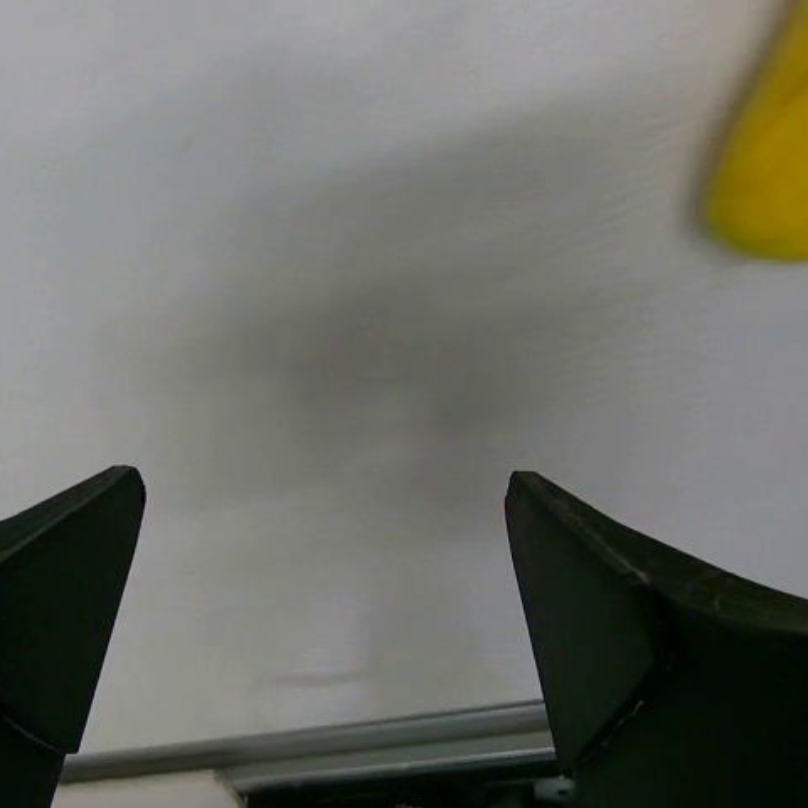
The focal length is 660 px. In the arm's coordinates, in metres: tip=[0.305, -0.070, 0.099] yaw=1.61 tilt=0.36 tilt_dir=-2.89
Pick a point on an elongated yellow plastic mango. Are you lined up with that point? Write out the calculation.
Elongated yellow plastic mango: at (803, 180)
Going straight down, the gripper lands at: (352, 326)
Gap right in the image ≈ 0.115 m
Gap up in the image ≈ 0.057 m
Image right, in the arm's axes = (cos(yaw), sin(yaw)) = (cos(1.61), sin(1.61)) = (-0.039, 0.999)
Image up, in the arm's axes = (-sin(yaw), cos(yaw)) = (-0.999, -0.039)
Move = gap right · image right + gap up · image up = 0.115 · (-0.039, 0.999) + 0.057 · (-0.999, -0.039) = (-0.061, 0.113) m
New position = tip + move = (0.305, -0.070) + (-0.061, 0.113) = (0.244, 0.043) m
Length of the move = √((-0.061)² + 0.113²) = 0.128 m
Lined up (within 0.02 m)? 0.128 ≥ 0.02, so no
